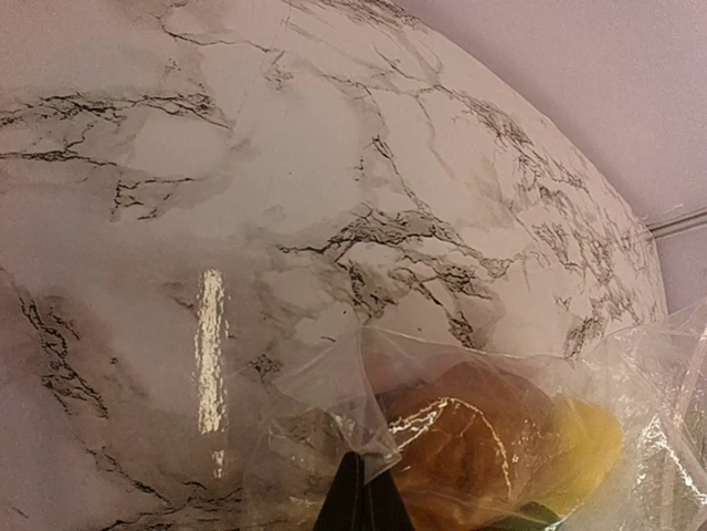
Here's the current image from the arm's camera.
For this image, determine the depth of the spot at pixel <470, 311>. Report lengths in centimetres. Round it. Approximately 19 centimetres.
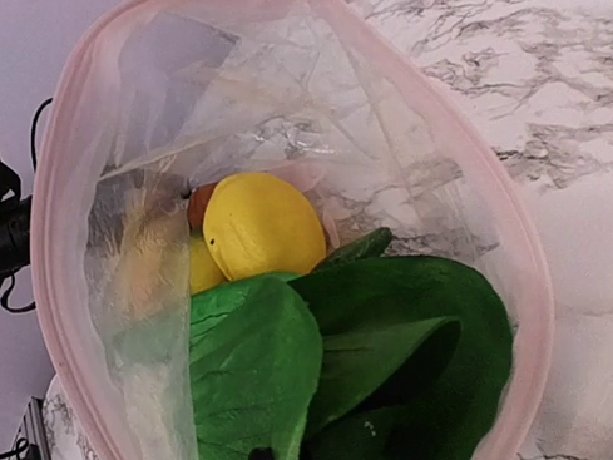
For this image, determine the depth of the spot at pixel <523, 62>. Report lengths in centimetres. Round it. Approximately 24 centimetres.
